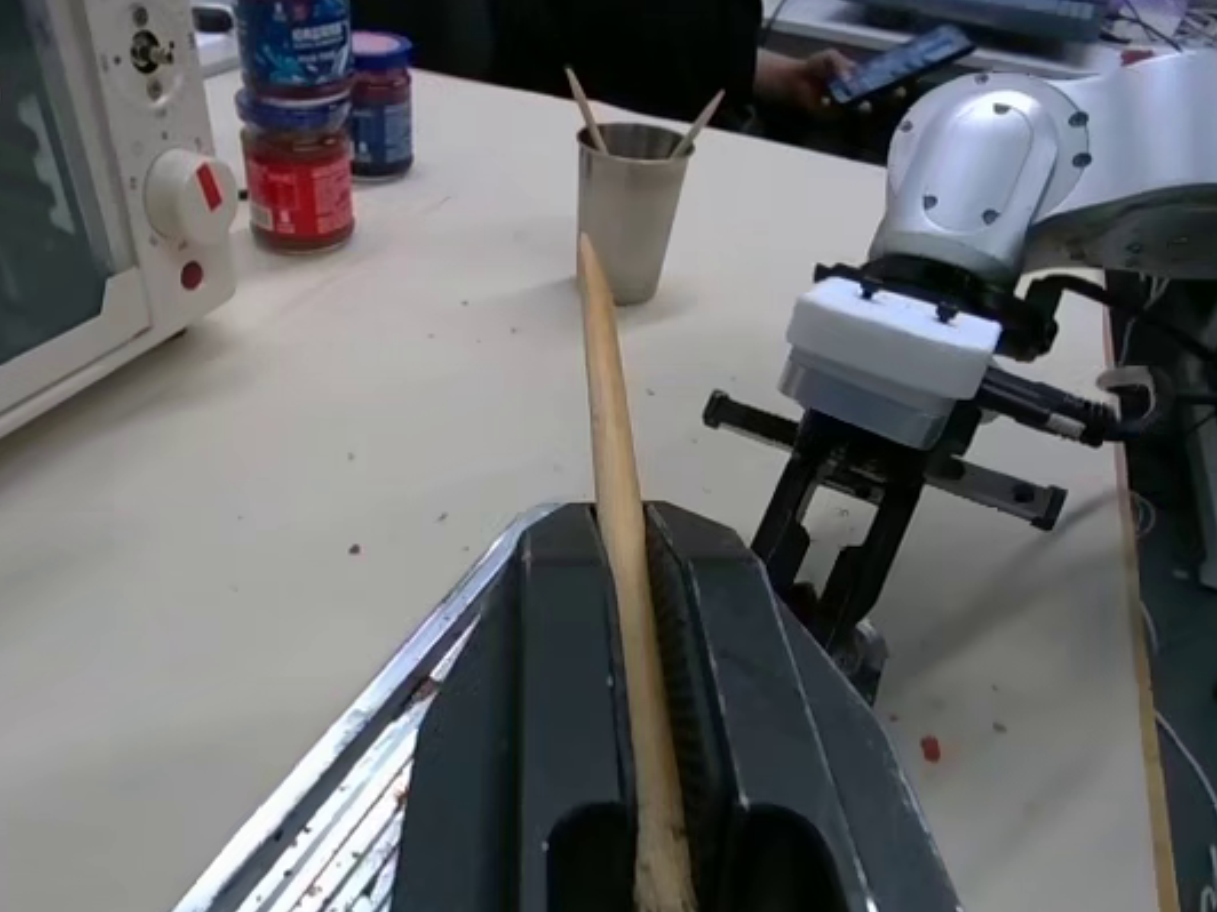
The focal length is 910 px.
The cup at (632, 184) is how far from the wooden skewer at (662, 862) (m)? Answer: 0.443 m
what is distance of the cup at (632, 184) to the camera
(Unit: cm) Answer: 46.8 cm
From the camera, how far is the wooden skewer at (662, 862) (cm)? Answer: 6.6 cm
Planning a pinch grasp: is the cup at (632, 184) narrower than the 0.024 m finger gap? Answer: no
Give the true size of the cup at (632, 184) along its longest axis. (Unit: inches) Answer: 3.9 in
